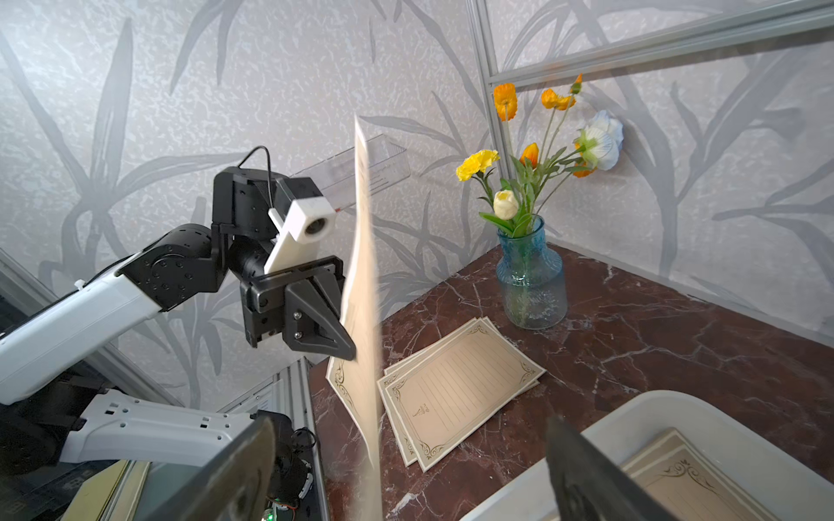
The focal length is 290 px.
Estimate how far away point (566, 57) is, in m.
0.540
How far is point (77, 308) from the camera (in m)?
0.265
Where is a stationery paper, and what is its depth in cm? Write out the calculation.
Position in the image: (450, 393)
Edges: (403, 430), (509, 342)
Size in pixels = √((509 − 403)² + (430 − 342)²) = 138 px
Physical size ≈ 25.5 cm
Depth = focal length × physical size ÷ size in pixels = 290 × 25.5 ÷ 138 = 53.6 cm
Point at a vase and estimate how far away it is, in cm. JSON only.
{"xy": [531, 274], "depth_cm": 53.6}
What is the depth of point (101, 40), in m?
0.470
